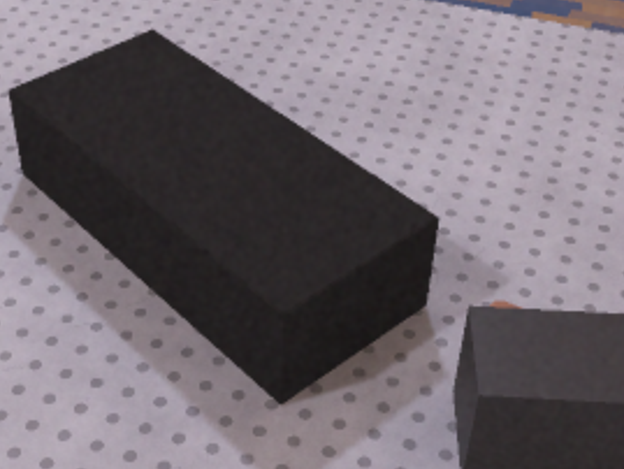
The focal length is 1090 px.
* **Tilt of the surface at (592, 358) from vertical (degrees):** 90
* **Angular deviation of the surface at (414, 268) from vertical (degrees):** 0
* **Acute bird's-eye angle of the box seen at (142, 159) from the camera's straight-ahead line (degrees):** 45
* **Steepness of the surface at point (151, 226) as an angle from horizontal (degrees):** 89
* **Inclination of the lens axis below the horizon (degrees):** 42
